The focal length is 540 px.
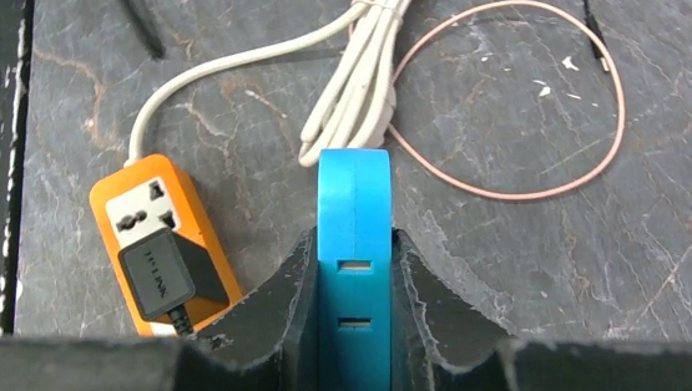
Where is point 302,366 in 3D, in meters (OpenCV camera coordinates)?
(-0.006, 0.025, 0.080)

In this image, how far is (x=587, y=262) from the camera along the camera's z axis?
0.955 ft

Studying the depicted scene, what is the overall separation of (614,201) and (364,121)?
0.487 ft

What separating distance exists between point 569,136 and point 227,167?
20.5 cm

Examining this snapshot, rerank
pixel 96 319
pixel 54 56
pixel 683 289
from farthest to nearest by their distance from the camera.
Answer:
pixel 54 56, pixel 96 319, pixel 683 289

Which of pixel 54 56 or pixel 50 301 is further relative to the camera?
pixel 54 56

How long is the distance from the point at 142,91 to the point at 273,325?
0.31 meters

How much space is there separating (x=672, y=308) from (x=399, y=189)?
0.520 feet

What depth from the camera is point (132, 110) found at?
35.0 centimetres

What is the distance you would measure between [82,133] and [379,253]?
29.5 centimetres

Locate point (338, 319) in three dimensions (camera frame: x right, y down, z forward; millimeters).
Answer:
(-1, 27, 119)

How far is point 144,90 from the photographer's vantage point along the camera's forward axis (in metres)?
0.35

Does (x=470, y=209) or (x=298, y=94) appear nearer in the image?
(x=470, y=209)

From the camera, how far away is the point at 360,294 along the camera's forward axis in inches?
4.63

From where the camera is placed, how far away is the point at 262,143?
332 millimetres

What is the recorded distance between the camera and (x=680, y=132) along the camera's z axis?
306 mm

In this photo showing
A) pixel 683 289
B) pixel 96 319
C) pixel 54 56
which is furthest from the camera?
pixel 54 56

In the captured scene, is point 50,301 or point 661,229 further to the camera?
point 50,301

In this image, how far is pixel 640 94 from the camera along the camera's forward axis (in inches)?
12.44

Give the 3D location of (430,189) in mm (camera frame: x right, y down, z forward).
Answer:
(50, -3, 312)

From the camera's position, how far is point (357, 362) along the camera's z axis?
119 millimetres

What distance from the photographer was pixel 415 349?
0.243 ft

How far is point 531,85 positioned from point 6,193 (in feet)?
1.09
